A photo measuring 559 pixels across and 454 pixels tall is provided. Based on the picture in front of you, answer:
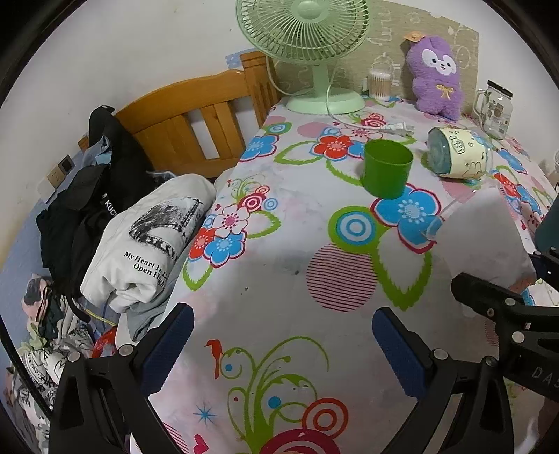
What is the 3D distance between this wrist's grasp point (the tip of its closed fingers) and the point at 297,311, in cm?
3.1

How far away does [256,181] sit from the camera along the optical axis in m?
0.254

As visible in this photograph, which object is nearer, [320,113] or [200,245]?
[200,245]

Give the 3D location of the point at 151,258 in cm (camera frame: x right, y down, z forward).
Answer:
(-21.6, 2.4, 30.9)

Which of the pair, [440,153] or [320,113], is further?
[320,113]

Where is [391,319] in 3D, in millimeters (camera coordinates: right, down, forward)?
(54, 37, 92)

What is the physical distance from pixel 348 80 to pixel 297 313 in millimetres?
556

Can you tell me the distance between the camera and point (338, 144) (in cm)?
27.9

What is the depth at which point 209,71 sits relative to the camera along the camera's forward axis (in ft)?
1.387

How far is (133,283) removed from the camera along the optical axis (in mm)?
285

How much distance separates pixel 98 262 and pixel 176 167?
1.654 feet

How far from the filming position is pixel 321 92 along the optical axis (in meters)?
0.360

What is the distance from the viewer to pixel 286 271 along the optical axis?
176 mm

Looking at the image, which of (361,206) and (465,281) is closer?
(465,281)

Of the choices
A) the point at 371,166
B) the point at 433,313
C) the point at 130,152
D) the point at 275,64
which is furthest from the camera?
the point at 130,152

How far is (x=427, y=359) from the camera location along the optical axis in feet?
0.201

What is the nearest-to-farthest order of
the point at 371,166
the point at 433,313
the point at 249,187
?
the point at 433,313, the point at 371,166, the point at 249,187

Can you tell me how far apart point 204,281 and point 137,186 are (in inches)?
25.47

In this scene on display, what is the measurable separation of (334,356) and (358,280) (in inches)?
2.44

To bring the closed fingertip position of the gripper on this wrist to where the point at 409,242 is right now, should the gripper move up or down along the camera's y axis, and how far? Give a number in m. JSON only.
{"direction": "up", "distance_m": 0.036}

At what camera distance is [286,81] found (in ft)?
1.464

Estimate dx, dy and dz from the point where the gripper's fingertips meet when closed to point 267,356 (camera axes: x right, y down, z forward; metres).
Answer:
(-0.010, 0.045, 0.007)

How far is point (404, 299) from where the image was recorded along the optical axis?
14.2 cm

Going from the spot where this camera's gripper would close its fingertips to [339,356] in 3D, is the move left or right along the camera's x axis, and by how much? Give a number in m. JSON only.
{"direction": "right", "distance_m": 0.040}

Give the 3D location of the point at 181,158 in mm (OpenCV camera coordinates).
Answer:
(-365, -309, 674)

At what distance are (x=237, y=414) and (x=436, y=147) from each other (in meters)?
0.330

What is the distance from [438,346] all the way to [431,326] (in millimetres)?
18
